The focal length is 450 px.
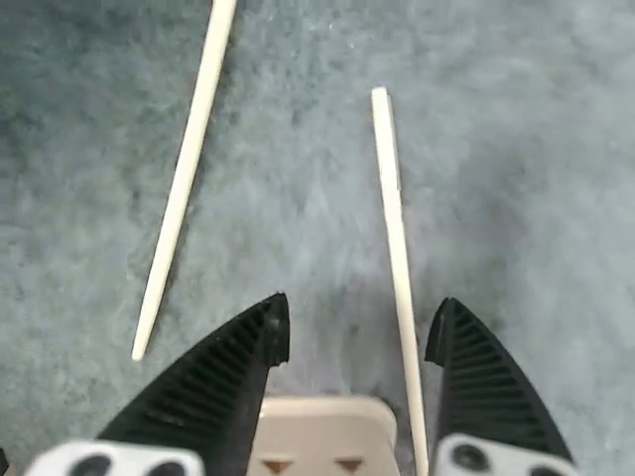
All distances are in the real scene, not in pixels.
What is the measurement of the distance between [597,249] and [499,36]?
0.311 feet

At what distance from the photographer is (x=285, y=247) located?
0.554 feet

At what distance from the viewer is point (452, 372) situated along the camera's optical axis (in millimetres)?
100

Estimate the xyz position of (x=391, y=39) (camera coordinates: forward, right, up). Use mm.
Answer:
(143, 25, 62)

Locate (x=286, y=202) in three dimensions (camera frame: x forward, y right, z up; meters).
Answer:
(0.162, -0.010, 0.012)

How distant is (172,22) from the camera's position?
136 mm

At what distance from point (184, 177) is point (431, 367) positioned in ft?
0.422

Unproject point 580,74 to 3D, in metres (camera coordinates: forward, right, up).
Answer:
(0.153, 0.091, 0.055)

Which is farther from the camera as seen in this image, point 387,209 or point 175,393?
point 387,209

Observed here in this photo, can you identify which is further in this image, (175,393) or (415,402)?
(415,402)

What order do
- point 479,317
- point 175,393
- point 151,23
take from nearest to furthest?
point 175,393 < point 151,23 < point 479,317

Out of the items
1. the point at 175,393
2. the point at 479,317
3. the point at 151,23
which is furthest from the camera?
the point at 479,317

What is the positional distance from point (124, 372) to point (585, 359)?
7.90 inches

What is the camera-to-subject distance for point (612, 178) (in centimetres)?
16.9

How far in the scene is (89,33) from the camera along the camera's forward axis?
0.135 m

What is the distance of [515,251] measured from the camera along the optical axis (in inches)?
7.02

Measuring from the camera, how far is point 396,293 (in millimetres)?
178

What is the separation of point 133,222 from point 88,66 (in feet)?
0.170

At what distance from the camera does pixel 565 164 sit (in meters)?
0.165

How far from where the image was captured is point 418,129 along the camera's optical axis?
155 mm

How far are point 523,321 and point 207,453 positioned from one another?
0.155m

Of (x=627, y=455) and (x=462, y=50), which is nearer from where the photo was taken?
(x=462, y=50)

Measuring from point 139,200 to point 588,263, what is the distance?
175 millimetres
